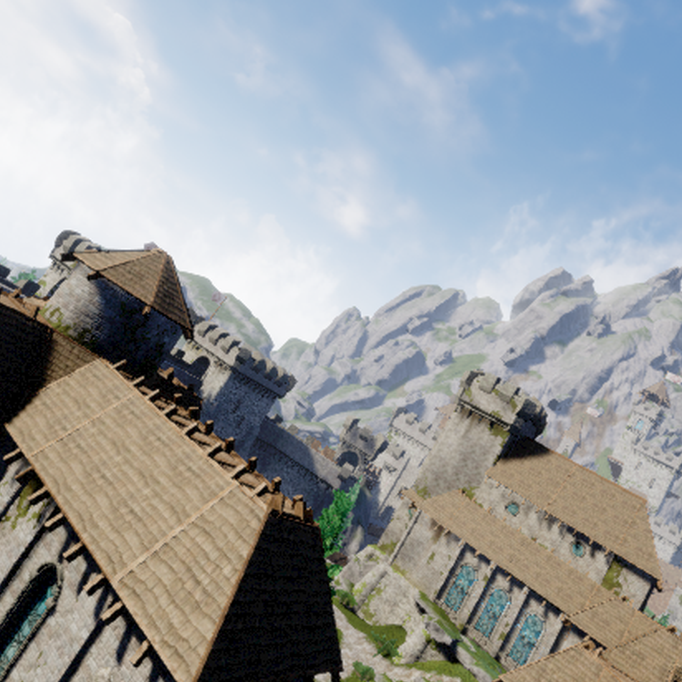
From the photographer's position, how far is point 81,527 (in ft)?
49.5

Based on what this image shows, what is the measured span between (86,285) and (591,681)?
2954cm

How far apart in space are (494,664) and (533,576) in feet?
23.9

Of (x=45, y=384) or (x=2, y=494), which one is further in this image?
(x=45, y=384)

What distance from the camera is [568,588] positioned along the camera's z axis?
4389 centimetres

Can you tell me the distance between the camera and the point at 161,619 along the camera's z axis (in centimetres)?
1295

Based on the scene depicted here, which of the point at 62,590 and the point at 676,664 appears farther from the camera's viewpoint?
the point at 676,664

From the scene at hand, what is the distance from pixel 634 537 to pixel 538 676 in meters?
23.8

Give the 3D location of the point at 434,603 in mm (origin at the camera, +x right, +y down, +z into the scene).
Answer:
(7928, 21956, 47111)

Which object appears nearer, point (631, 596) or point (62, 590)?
point (62, 590)

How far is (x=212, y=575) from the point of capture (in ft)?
44.9

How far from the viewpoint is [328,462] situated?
74.4 metres

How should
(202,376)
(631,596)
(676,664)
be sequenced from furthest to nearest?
(202,376) → (631,596) → (676,664)

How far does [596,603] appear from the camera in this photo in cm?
4285

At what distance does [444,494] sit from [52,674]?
41.6 m

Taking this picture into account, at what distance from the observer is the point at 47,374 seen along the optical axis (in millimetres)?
20083

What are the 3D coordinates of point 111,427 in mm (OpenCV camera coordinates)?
(-7635, 2806, 17972)

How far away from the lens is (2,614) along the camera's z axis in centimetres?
1578

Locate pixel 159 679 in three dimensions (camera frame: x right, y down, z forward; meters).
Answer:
(-4.11, 7.59, 12.76)

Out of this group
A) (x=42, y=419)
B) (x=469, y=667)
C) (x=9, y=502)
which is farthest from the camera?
(x=469, y=667)

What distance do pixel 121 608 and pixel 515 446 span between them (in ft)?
154

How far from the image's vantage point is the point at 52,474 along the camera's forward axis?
16.6 metres

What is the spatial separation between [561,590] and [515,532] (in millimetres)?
5562
